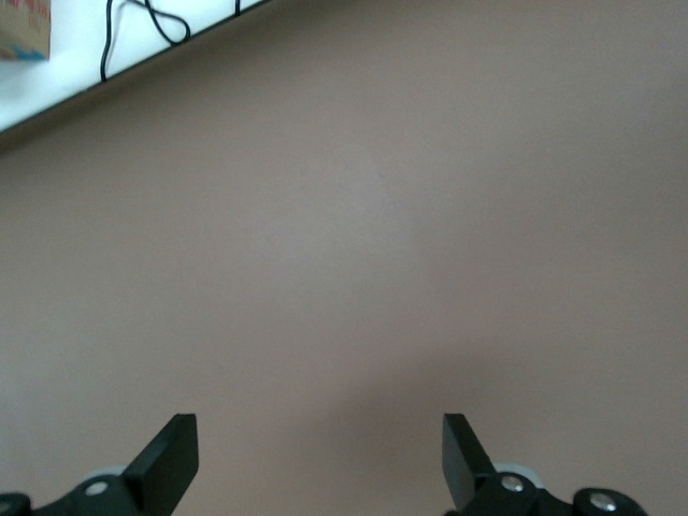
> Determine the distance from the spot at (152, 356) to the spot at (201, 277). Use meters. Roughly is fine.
0.12 m
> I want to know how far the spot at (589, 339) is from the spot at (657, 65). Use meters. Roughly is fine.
0.32 m
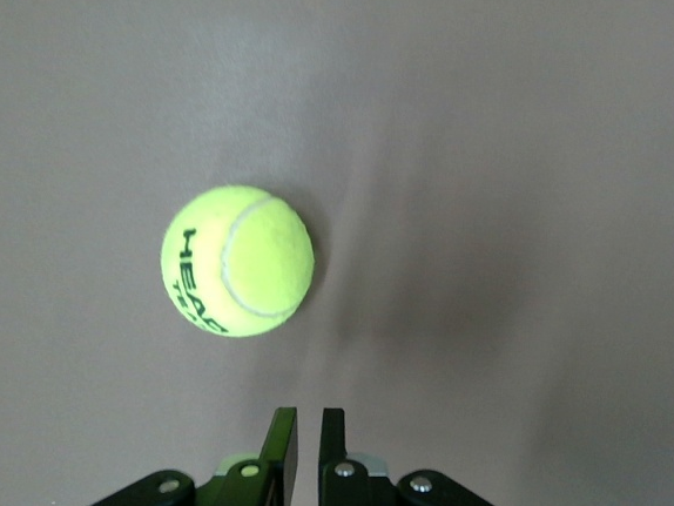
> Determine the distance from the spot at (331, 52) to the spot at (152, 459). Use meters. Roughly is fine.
0.23 m
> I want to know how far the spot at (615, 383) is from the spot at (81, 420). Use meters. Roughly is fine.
0.29 m
